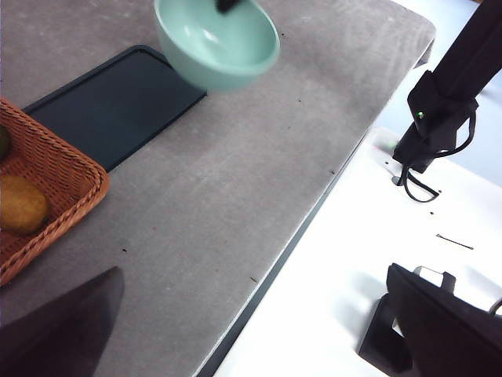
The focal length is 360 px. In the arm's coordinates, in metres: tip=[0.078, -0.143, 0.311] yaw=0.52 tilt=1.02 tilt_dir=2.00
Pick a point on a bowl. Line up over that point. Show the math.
Bowl: at (216, 50)
Spot straight below the gripper: below the image
Gap right in the image ≈ -0.034 m
Gap up in the image ≈ 0.406 m
Image right, in the arm's axes = (cos(yaw), sin(yaw)) = (cos(0.52), sin(0.52)) = (0.868, 0.497)
Image up, in the arm's axes = (-sin(yaw), cos(yaw)) = (-0.497, 0.868)
Move = gap right × image right + gap up × image up = -0.034 × (0.868, 0.497) + 0.406 × (-0.497, 0.868) = (-0.231, 0.336) m
Goal = tip + move = (0.078, -0.143) + (-0.231, 0.336) = (-0.153, 0.193) m
Length of the move = √((-0.231)² + 0.336²) = 0.408 m
Lined up already (within 0.02 m)? 0.408 ≥ 0.02, so no
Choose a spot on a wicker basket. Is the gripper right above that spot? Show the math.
Wicker basket: at (72, 181)
Spot straight below the gripper: below the image
Gap right in the image ≈ -0.191 m
Gap up in the image ≈ 0.220 m
Image right, in the arm's axes = (cos(yaw), sin(yaw)) = (cos(0.52), sin(0.52)) = (0.868, 0.497)
Image up, in the arm's axes = (-sin(yaw), cos(yaw)) = (-0.497, 0.868)
Move = gap right × image right + gap up × image up = -0.191 × (0.868, 0.497) + 0.220 × (-0.497, 0.868) = (-0.275, 0.096) m
Goal = tip + move = (0.078, -0.143) + (-0.275, 0.096) = (-0.197, -0.047) m
Length of the move = √((-0.275)² + 0.096²) = 0.291 m
Lined up (within 0.02 m)? 0.291 ≥ 0.02, so no
